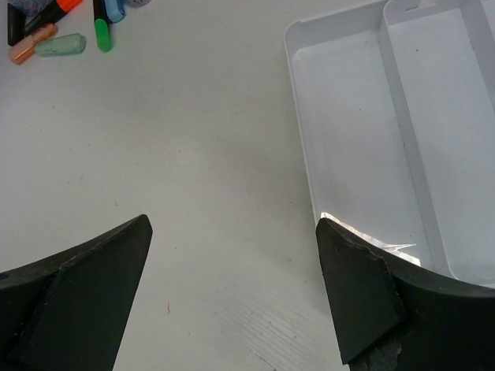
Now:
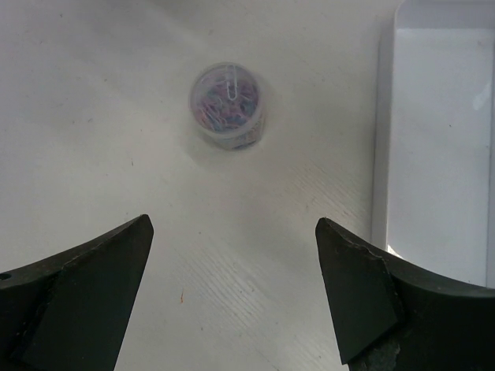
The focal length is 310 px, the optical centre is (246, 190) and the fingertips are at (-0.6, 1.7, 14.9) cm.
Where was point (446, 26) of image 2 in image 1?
[334, 37]
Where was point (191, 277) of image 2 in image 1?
[174, 289]
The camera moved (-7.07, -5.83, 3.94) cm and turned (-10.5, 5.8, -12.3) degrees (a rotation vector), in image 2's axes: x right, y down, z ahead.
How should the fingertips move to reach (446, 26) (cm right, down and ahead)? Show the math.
Same point in image 1: (334, 37)
Lens distortion: small
With the camera's turn undone = (334, 37) rotated by (10.5, -5.8, 12.3) degrees = (348, -13)
Shift in x = 348 - 446 = -98 px
Pixels from centre = 348 - 246 = 102 px
Depth = (focal length * move right - pixels from centre * move ahead) / shift = (310 * (-7.07) - 102 * 3.94) / (-98) = (-2191.7 - 401.88) / (-98) = -2593.58 / (-98) = 26.5 cm
Right of the camera: about 17.4 cm
Down from the camera: about -14.3 cm
Offset = (right, down, depth) - fingertips = (17.4, -14.3, 26.5) - (-0.6, 1.7, 14.9) = (18.0, -16.0, 11.6) cm
Would closing now pinch that exact spot? no
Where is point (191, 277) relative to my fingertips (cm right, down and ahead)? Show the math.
Same point in image 1: (174, 289)
Lens distortion: small
With the camera's turn undone = (174, 289) rotated by (10.5, -5.8, 12.3) degrees = (130, 211)
Shift in y = 211 - 277 = -66 px
Pixels from centre = 211 - 190 = 21 px
Depth = (focal length * move down - pixels from centre * move ahead) / shift = (310 * (-5.83) - 21 * 3.94) / (-66) = (-1807.3 - 82.74) / (-66) = -1890.04 / (-66) = 28.6 cm
Right of the camera = (x - centre x) * depth / focal length = (191 - 246) * 28.6 / 310 = -5.1 cm
Down from the camera = (y - centre y) * depth / focal length = (277 - 190) * 28.6 / 310 = 8.0 cm
Offset = (right, down, depth) - fingertips = (-5.1, 8.0, 28.6) - (-0.6, 1.7, 14.9) = (-4.5, 6.3, 13.7) cm
Would closing now pinch that exact spot? no
